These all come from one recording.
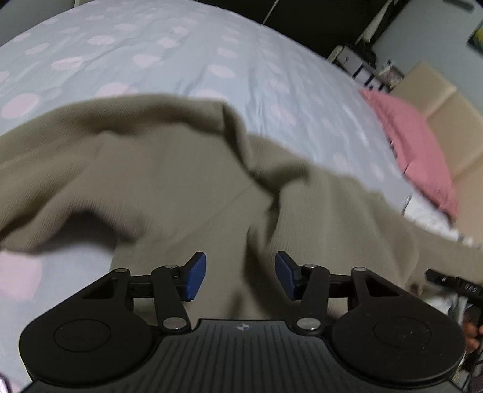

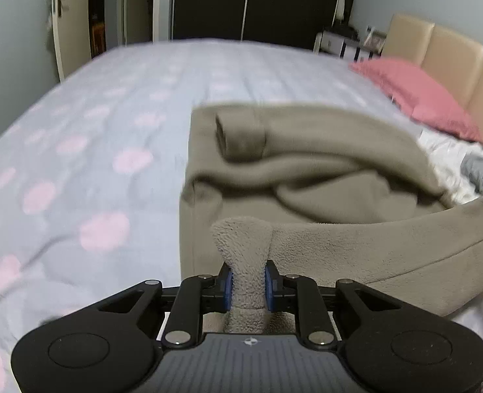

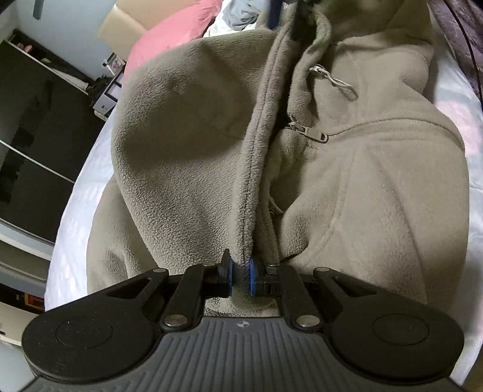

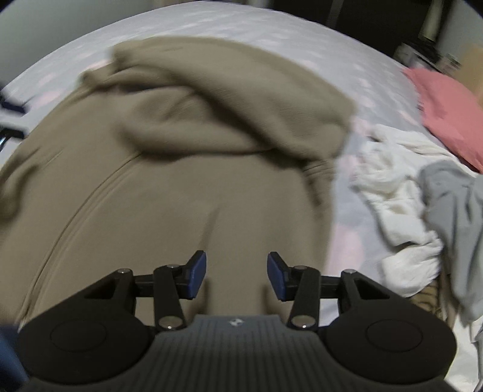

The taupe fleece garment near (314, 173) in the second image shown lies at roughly 329mm from the camera.
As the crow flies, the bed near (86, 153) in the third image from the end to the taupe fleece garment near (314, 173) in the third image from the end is 411mm.
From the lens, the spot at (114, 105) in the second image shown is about 557mm away.
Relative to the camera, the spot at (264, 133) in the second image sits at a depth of 335mm.
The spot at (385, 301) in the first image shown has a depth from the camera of 62mm.
